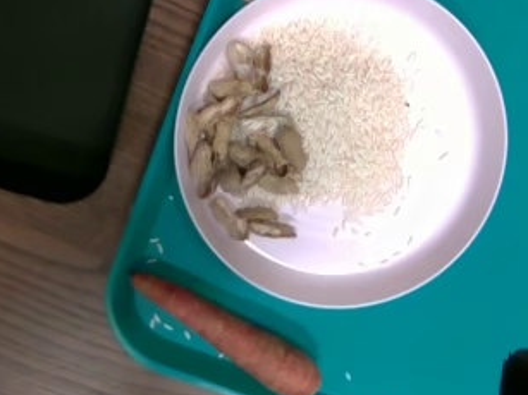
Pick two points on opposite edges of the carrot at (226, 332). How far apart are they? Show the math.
True span ~ 12.5 cm
Edge pixels: (136, 275), (317, 390)
Apparent span = sqrt((317 - 136)**2 + (390 - 275)**2) = 214 px
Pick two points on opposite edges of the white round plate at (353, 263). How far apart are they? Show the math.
True span ~ 18.6 cm
Edge pixels: (176, 140), (506, 140)
Apparent span = 506 - 176 = 330 px
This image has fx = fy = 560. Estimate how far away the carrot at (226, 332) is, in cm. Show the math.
Depth = focal length * true span / apparent span = 560 * 12.5 / 214 = 32.7 cm
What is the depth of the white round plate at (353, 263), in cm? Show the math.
Depth = focal length * true span / apparent span = 560 * 18.6 / 330 = 31.6 cm
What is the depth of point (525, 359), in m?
0.090
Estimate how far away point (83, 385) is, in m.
0.344
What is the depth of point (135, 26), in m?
0.320
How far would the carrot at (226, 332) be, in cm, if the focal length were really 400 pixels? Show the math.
Depth = focal length * true span / apparent span = 400 * 12.5 / 214 = 23.4 cm
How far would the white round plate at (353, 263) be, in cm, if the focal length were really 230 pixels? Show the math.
Depth = focal length * true span / apparent span = 230 * 18.6 / 330 = 13.0 cm
